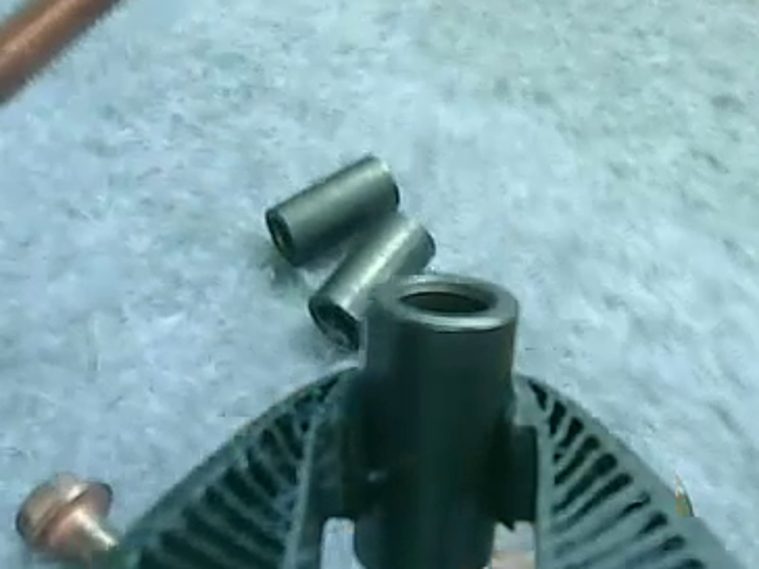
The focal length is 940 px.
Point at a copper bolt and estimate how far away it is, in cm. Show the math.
Location: (63, 513)
Opposite edges: (21, 506), (106, 528)
Span in pixels = √((106 - 21)² + (528 - 506)²) = 88 px
Actual span ≈ 1.7 cm
Distance = focal length · actual span / span in pixels = 940 · 1.7 / 88 = 18.2 cm
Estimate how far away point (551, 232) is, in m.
0.272
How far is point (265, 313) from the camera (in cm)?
24.6
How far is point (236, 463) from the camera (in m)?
0.102
